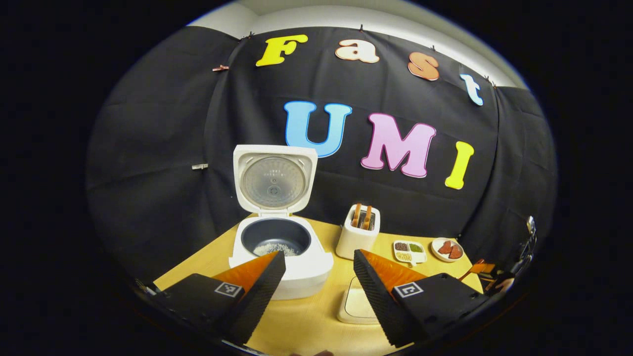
i need the depth for the spot at pixel column 212, row 86
Answer in inches.
Approximately 25.3 inches.

i need the depth for the spot at pixel column 386, row 105
Answer in inches.
Approximately 24.1 inches.

i need the depth for the spot at pixel column 400, row 95
Answer in inches.
Approximately 22.7 inches.

i need the depth for the spot at pixel column 181, row 199
Answer in inches.
Approximately 25.9 inches.

i need the depth for the spot at pixel column 328, row 298
Answer in inches.
Approximately 13.6 inches.

